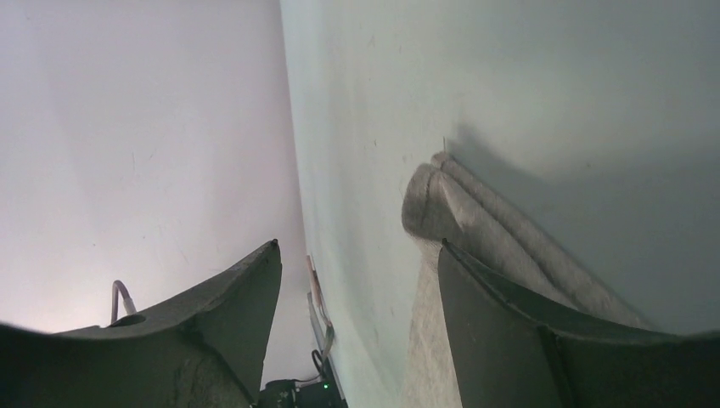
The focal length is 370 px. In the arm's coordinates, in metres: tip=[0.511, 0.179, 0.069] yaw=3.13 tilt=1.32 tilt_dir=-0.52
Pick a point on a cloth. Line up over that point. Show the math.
Cloth: pixel (456, 210)
Going straight down, the gripper lands at: (449, 232)
Error right in the picture: about 0.008 m
Error up in the picture: about 0.014 m
Picture right, in the arm's axes = (cos(yaw), sin(yaw)) = (cos(3.13), sin(3.13)) = (-1.000, 0.012)
Picture up, in the arm's axes = (-sin(yaw), cos(yaw)) = (-0.012, -1.000)
Move = error right * picture right + error up * picture up = 0.008 * (-1.000, 0.012) + 0.014 * (-0.012, -1.000) = (-0.008, -0.014) m
New position = tip + move = (0.511, 0.179) + (-0.008, -0.014) = (0.503, 0.165) m
Length of the move = sqrt((-0.008)^2 + (-0.014)^2) = 0.016 m
Lined up before the move (within 0.02 m)? 0.016 < 0.02, so yes
